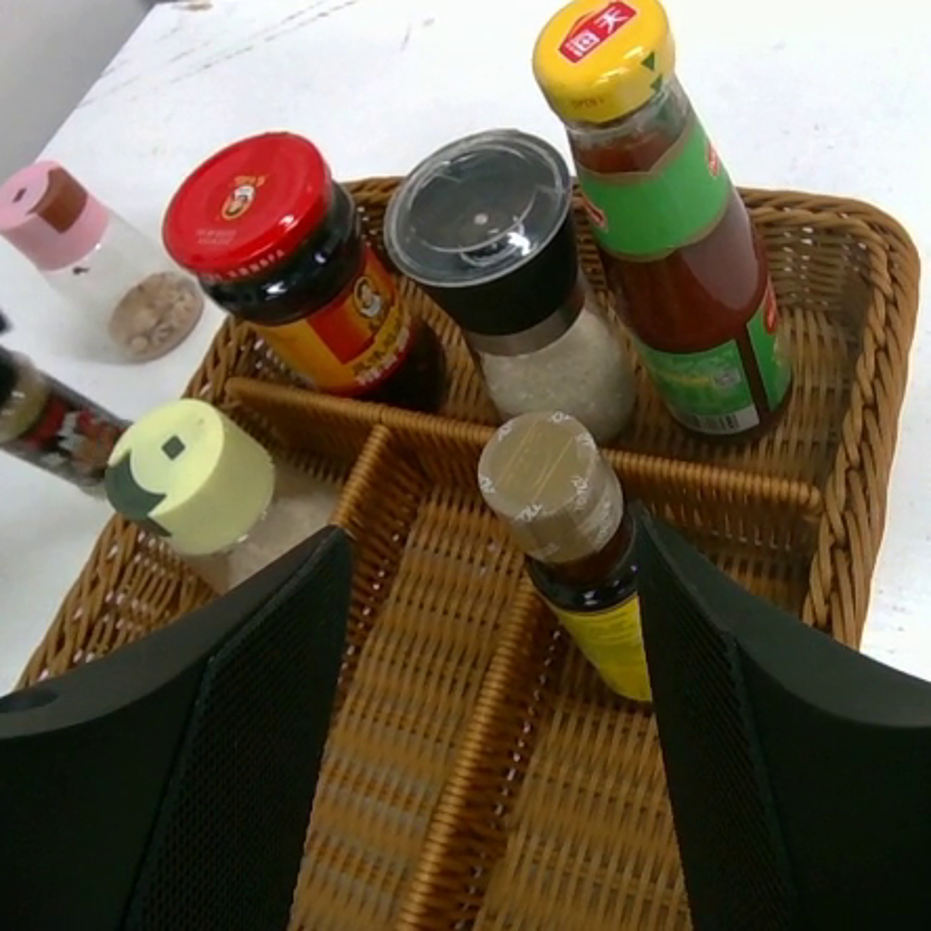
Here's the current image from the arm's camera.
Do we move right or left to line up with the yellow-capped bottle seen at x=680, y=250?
right

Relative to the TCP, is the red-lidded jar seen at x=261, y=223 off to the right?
No

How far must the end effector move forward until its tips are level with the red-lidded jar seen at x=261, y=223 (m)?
0.160

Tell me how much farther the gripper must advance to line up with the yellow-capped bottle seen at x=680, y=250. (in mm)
109

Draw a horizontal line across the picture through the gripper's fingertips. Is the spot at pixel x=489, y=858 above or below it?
Below

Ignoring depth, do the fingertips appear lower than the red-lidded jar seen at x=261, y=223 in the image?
Yes

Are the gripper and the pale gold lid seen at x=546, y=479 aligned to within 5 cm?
Yes

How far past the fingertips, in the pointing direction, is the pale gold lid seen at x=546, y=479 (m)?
0.029

